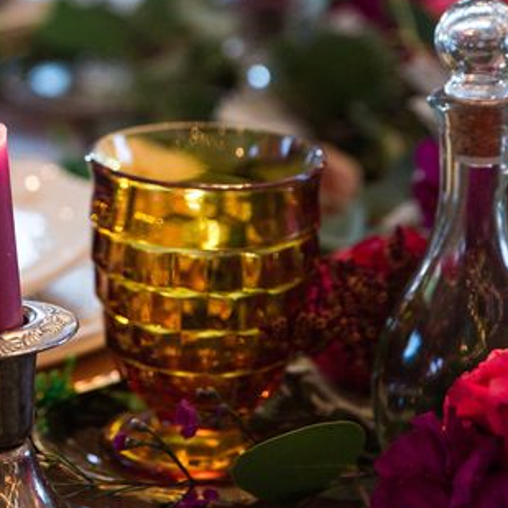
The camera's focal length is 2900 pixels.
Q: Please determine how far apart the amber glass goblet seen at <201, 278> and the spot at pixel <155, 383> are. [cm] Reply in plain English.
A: In the real scene, the amber glass goblet seen at <201, 278> and the spot at pixel <155, 383> are separated by 4.5 cm, point to point.
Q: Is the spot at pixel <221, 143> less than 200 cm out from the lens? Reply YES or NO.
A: YES
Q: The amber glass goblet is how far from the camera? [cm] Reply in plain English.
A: Seen from the camera, the amber glass goblet lies at a depth of 103.6 cm.
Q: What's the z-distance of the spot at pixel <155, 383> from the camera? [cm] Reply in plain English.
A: Seen from the camera, the spot at pixel <155, 383> lies at a depth of 105.1 cm.
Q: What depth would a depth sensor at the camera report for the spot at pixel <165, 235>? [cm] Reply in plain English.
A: The estimated depth of the spot at pixel <165, 235> from the camera is 104.0 cm.
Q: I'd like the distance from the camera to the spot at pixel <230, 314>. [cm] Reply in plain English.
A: The range from the camera to the spot at pixel <230, 314> is 103.9 cm.
